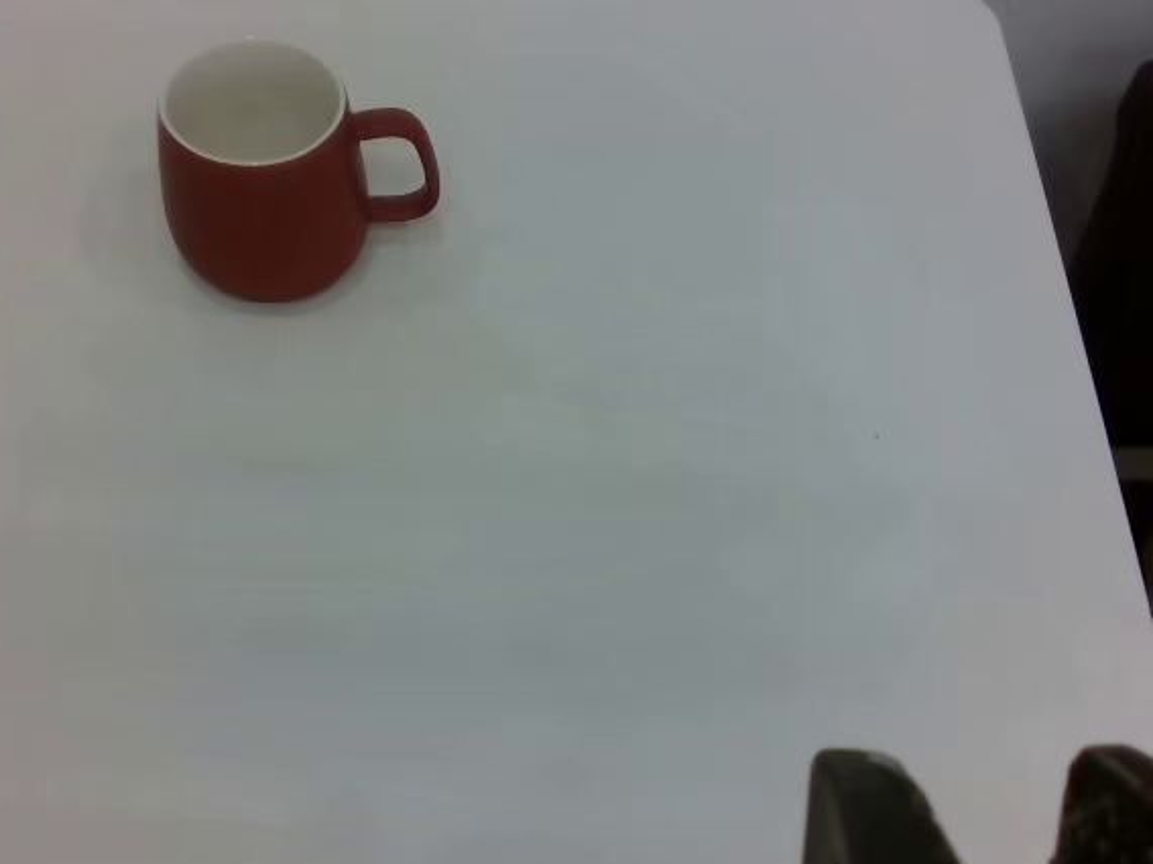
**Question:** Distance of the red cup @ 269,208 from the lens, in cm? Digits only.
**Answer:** 52.2

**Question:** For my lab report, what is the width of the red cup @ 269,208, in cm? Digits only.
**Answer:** 10.1

